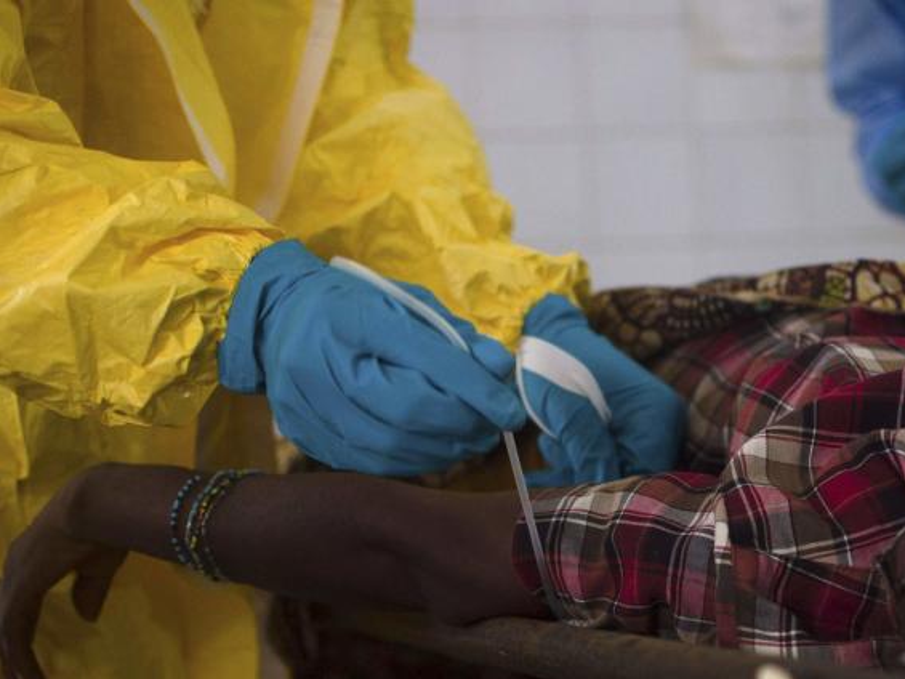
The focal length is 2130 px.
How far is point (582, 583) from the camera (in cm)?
110.2
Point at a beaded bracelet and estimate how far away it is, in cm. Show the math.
Position in the image: (204, 522)
Edge pixels: (194, 569), (223, 470)
Span in the image = √((223 - 194)² + (569 - 470)²) = 103 px
True span ≈ 5.8 cm
Distance = focal length × true span / span in the image = 2130 × 5.8 / 103 = 119.9 cm
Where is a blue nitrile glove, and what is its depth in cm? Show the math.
Position in the image: (362, 369)
Edge pixels: (234, 308), (513, 429)
Span in the image = √((513 - 234)² + (429 - 308)²) = 304 px
True span ≈ 16.6 cm
Distance = focal length × true span / span in the image = 2130 × 16.6 / 304 = 116.3 cm
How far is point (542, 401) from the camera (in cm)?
120.3
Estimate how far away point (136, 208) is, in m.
1.146
